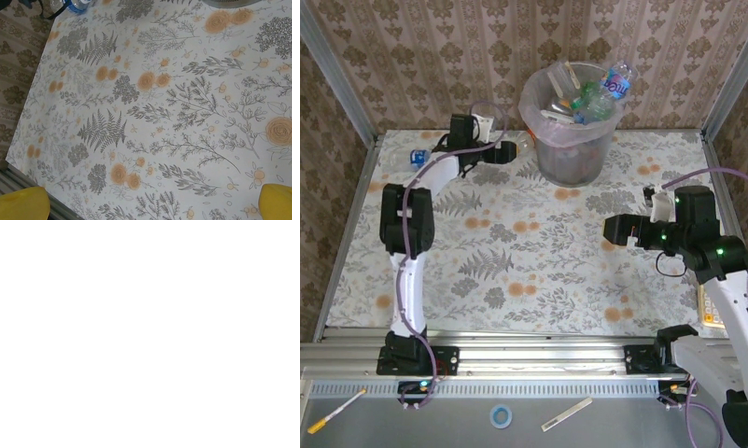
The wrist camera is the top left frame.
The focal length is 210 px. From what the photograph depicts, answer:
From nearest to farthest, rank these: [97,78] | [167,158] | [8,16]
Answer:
[167,158] → [97,78] → [8,16]

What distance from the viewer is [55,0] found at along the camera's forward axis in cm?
67.4

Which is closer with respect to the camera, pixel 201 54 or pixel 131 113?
pixel 201 54

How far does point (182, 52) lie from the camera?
0.408m

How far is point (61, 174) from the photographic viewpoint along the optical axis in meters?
0.522

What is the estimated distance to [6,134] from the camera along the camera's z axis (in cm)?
76.0

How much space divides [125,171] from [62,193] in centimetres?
19.7

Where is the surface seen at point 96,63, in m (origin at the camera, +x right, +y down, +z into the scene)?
(-0.129, -0.120, 0.559)

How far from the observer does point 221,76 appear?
1.142 ft

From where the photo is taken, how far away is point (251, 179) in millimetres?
282

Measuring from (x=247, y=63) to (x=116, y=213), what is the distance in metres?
0.351

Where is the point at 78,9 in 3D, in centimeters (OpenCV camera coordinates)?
(-20.3, -30.1, 64.7)

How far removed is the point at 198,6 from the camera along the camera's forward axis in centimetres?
41.5

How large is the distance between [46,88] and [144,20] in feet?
1.271

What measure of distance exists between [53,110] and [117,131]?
27.0 cm

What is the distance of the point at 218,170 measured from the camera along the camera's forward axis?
0.311m

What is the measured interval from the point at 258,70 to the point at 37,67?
78.3 cm

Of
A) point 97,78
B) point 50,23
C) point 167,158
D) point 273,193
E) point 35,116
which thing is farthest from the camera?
point 50,23

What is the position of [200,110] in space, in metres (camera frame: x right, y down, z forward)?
(0.091, 0.000, 0.354)

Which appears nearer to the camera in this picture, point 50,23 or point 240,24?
point 240,24

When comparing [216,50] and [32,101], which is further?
[32,101]

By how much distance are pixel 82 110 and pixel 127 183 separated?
0.763 feet

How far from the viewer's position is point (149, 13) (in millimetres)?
491
